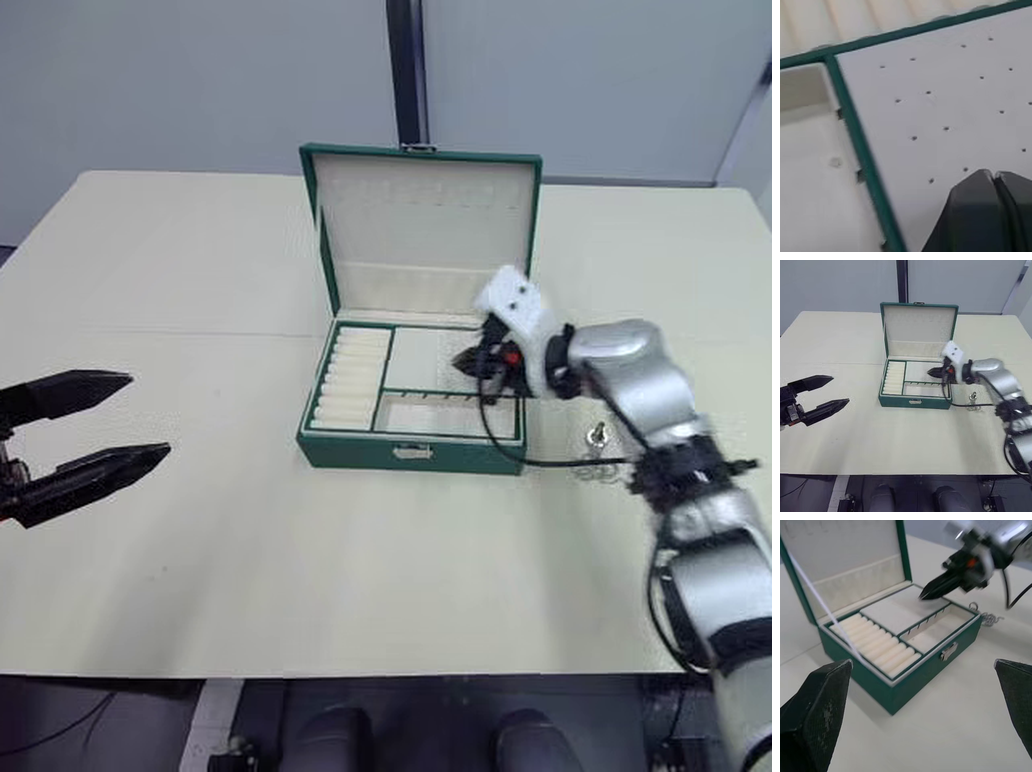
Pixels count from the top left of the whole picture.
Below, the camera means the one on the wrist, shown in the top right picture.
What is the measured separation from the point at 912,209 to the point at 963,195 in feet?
0.15

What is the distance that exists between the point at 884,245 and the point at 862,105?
43mm

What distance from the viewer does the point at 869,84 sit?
14.9 centimetres

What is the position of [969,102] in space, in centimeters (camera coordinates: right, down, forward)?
(1.9, -0.7, 14.3)

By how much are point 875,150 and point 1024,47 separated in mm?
61

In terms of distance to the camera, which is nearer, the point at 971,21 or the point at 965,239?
the point at 965,239

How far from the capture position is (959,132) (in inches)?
5.40

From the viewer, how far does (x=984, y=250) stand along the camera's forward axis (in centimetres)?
6.6

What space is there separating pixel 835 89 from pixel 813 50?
2.0cm

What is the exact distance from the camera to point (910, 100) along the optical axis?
0.14 m

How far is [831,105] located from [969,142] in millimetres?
51

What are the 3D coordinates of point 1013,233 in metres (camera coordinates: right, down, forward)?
(0.016, 0.016, 0.070)

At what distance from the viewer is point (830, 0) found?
0.585 feet

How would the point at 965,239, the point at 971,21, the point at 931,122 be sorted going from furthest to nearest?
the point at 971,21, the point at 931,122, the point at 965,239

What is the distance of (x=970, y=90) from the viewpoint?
146 mm

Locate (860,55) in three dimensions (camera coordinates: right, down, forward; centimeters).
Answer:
(-1.4, -2.2, 15.7)

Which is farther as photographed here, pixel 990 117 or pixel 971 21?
pixel 971 21

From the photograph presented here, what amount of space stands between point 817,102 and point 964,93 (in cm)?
4.9

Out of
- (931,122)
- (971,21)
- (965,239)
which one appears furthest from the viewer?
(971,21)

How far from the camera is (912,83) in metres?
0.15

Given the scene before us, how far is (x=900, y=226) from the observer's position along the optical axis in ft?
0.40

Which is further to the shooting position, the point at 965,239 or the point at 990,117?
the point at 990,117

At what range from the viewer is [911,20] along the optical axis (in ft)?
0.56
